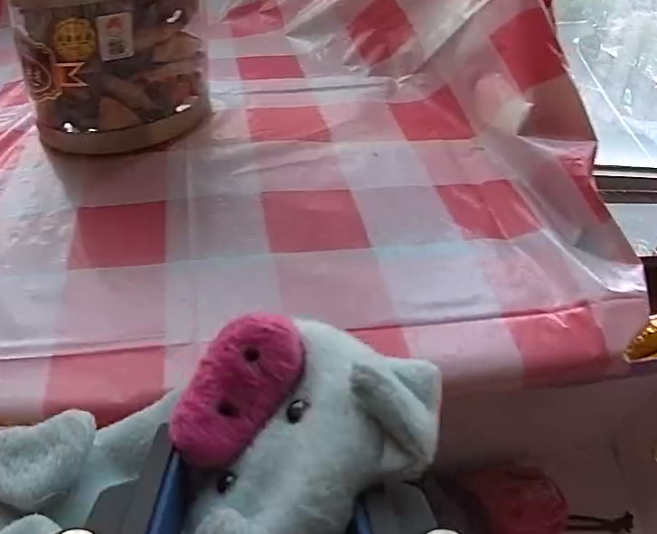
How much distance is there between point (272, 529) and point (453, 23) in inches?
16.24

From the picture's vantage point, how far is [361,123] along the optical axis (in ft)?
1.34

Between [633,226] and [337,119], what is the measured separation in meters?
1.13

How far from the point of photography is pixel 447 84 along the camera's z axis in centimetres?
42.1

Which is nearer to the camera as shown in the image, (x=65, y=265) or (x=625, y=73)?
(x=65, y=265)

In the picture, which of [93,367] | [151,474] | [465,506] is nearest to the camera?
[151,474]

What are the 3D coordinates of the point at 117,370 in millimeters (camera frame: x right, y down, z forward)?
(-95, 46, 235)

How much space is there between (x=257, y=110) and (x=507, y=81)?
0.19 m

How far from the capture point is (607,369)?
0.900 ft

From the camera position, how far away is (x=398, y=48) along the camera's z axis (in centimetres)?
45.1

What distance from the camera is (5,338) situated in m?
0.24

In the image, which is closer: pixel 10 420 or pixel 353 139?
pixel 10 420

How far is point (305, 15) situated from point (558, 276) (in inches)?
14.33

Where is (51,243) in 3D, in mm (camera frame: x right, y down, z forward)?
(-158, -15, 291)

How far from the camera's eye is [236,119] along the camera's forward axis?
1.313 feet

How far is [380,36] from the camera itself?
1.522 feet

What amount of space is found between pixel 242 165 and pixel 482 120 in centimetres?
18.1

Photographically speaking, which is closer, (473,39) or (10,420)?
(10,420)

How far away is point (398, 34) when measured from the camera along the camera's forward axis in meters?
0.45

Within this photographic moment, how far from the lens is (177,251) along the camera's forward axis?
293 millimetres

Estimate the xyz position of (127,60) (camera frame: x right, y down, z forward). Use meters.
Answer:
(-0.121, -0.131, 0.314)

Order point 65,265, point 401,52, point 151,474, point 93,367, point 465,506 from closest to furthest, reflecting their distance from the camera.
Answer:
point 151,474
point 93,367
point 65,265
point 465,506
point 401,52

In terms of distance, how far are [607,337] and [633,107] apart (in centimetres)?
120.6
